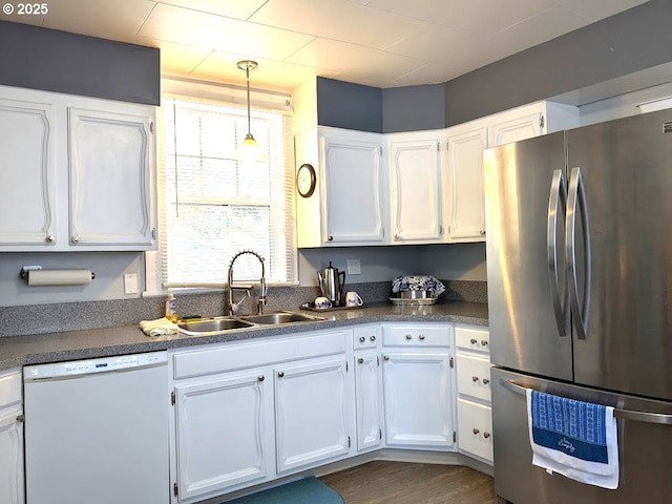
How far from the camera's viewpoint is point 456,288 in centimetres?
369

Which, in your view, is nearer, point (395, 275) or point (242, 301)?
point (242, 301)

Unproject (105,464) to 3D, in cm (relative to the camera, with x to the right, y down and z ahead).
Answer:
(-99, 91, 217)

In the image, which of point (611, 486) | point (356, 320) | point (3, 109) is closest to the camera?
point (611, 486)

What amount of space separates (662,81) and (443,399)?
6.64 feet

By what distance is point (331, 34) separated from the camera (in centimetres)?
264

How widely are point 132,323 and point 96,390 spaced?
75 cm

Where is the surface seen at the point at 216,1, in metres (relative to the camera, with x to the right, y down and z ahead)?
(-0.53, -1.12, 2.26)

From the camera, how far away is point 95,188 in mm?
2529

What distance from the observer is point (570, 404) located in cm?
206

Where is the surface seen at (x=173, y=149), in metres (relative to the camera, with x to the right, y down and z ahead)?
(-1.00, -0.63, 3.12)

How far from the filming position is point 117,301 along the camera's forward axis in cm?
284

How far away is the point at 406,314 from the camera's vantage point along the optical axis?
2.98m

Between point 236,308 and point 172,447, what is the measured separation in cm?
97

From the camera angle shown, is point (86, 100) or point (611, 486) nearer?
point (611, 486)

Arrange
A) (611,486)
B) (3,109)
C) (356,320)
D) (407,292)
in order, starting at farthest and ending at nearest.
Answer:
(407,292) → (356,320) → (3,109) → (611,486)

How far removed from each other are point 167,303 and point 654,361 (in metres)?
2.40

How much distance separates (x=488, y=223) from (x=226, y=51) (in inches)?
67.3

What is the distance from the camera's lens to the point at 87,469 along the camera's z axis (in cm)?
213

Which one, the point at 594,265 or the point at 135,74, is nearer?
the point at 594,265

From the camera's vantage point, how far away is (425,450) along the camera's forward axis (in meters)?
3.00

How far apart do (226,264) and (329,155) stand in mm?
963

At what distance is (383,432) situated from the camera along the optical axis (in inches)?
118
